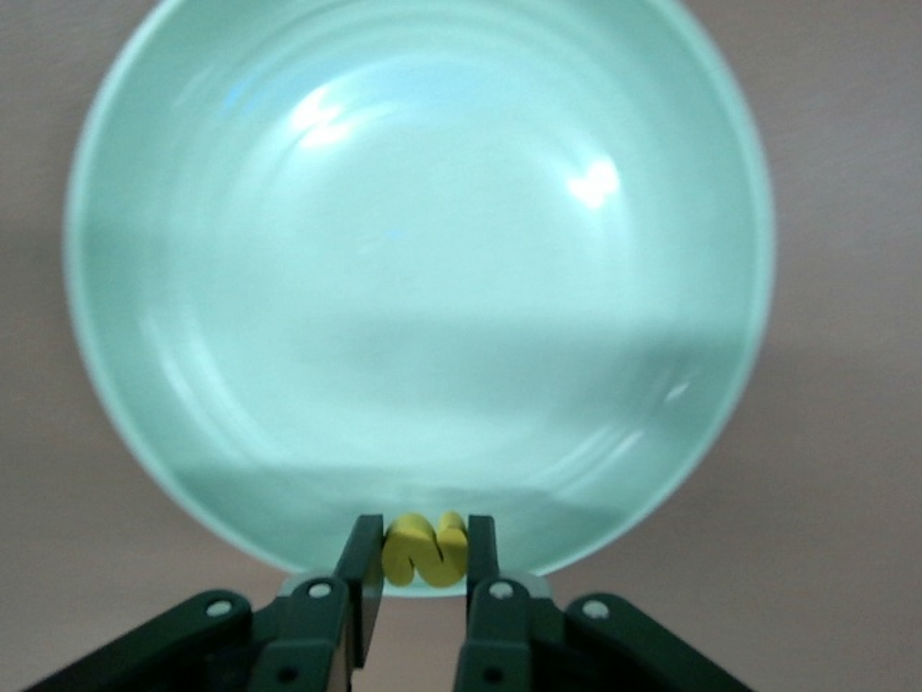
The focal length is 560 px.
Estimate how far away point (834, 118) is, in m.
0.182
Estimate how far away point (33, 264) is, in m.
0.172
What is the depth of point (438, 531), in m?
0.144
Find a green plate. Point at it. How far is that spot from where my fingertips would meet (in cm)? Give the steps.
Where the fingertips would meet: pixel (427, 551), depth ≈ 16.4 cm
Green plate: pixel (418, 274), depth ≈ 17.8 cm
Forward = object depth − fingertip depth = 17.8 − 16.4 = 1.4 cm
Right of the fingertips ≈ -0.4 cm
Down from the fingertips ≈ -8.3 cm
Total distance = √(forward² + right² + down²) = √(1.4² + (-0.4)² + (-8.3)²) = 8.4 cm
